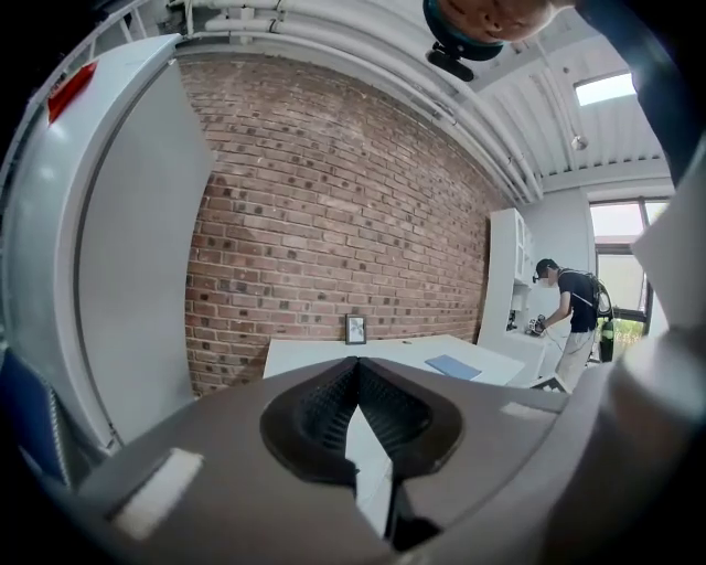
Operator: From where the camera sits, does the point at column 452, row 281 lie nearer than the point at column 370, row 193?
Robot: no
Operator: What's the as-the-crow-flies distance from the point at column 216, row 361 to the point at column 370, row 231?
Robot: 99.4 cm or so.
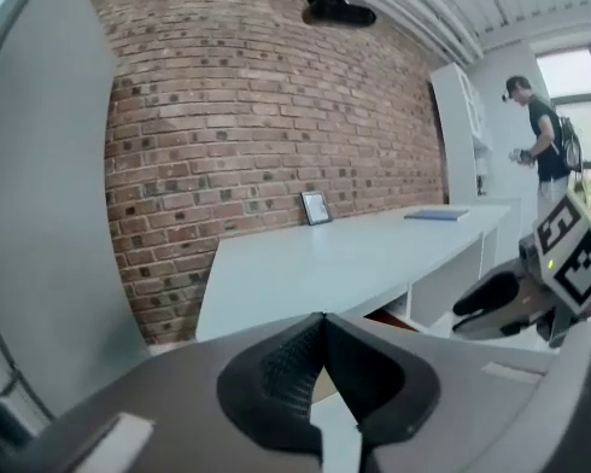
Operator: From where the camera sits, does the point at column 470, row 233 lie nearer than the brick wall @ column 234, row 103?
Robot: yes
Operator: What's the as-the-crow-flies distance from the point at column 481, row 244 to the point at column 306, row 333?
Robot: 75.8 cm or so.
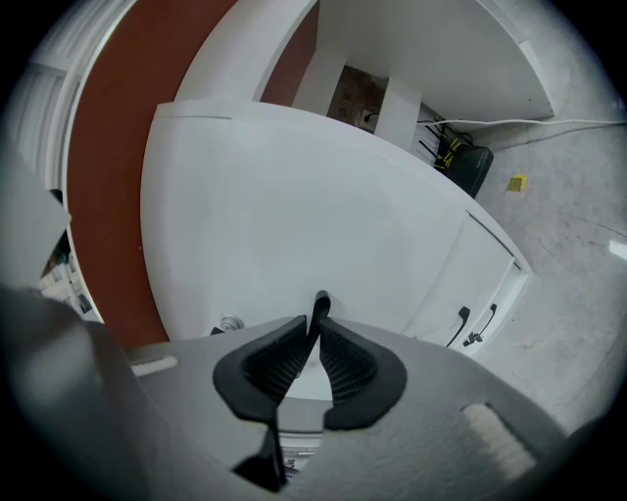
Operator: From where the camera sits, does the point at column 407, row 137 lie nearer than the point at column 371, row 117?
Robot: yes
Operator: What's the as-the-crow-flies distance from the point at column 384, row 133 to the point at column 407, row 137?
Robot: 12.4 cm or so.
